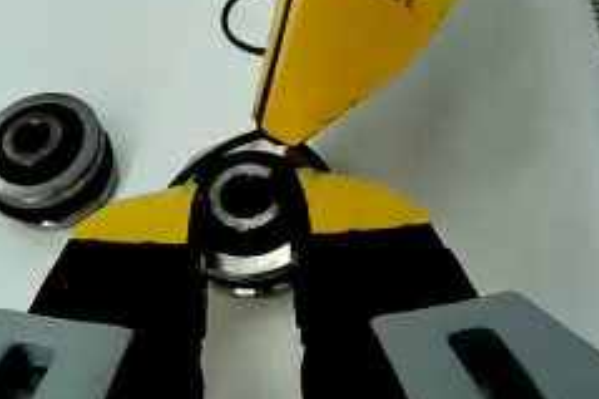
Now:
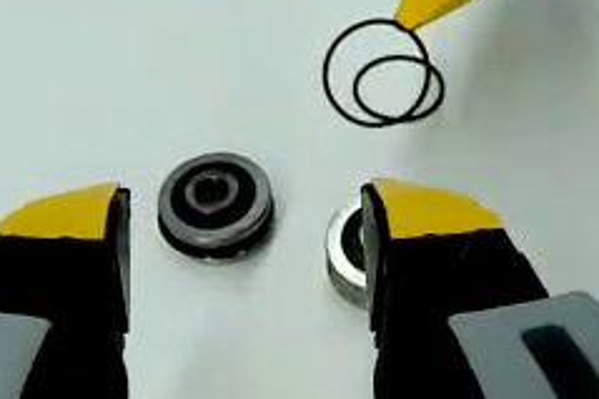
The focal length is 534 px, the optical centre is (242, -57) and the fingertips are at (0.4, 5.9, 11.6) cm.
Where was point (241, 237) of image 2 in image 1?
[67, 194]
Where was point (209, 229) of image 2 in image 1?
[28, 184]
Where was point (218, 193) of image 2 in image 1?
[39, 139]
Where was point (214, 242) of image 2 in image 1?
[36, 200]
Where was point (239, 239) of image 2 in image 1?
[64, 197]
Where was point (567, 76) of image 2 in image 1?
[505, 48]
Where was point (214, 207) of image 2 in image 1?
[33, 156]
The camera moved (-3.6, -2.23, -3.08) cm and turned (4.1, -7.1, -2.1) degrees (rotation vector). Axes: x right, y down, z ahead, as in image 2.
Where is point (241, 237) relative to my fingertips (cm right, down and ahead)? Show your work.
Same point in image 1: (67, 194)
Lens distortion: too large to triangulate
Depth: about 16.4 cm
Right of the camera: about 0.0 cm
Down from the camera: about 10.1 cm
Offset = (right, down, depth) - fingertips = (0.0, 10.1, 16.4) - (0.4, 5.9, 11.6) = (-0.4, 4.2, 4.8) cm
If I closed now, would that point be between the fingertips? no
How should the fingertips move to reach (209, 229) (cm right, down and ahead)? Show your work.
Same point in image 1: (28, 184)
Lens distortion: too large to triangulate
Depth: about 16.5 cm
Right of the camera: about -1.1 cm
Down from the camera: about 9.9 cm
Offset = (right, down, depth) - fingertips = (-1.1, 9.9, 16.5) - (0.4, 5.9, 11.6) = (-1.5, 4.0, 4.9) cm
If I closed now, would that point be between the fingertips? no
